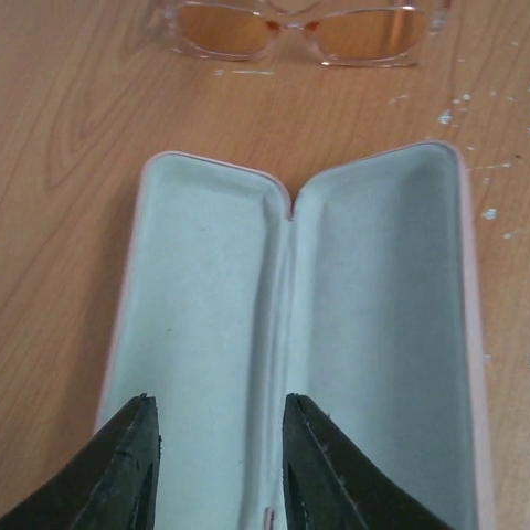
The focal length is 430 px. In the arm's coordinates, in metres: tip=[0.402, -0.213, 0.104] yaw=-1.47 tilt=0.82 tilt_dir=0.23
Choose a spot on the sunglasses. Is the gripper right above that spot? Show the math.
Sunglasses: pixel (306, 30)
Spot straight below the gripper: (252, 431)
Gap right in the image: about 0.036 m
Gap up in the image: about 0.189 m
Image right, in the arm's axes = (cos(yaw), sin(yaw)) = (cos(-1.47), sin(-1.47)) = (0.101, -0.995)
Image up, in the arm's axes = (-sin(yaw), cos(yaw)) = (0.995, 0.101)
Move = gap right * image right + gap up * image up = 0.036 * (0.101, -0.995) + 0.189 * (0.995, 0.101) = (0.192, -0.017) m
Goal = tip + move = (0.402, -0.213) + (0.192, -0.017) = (0.594, -0.230) m
Distance to move = sqrt(0.192^2 + (-0.017)^2) = 0.193 m
Lined up (within 0.02 m)? 0.193 >= 0.02, so no
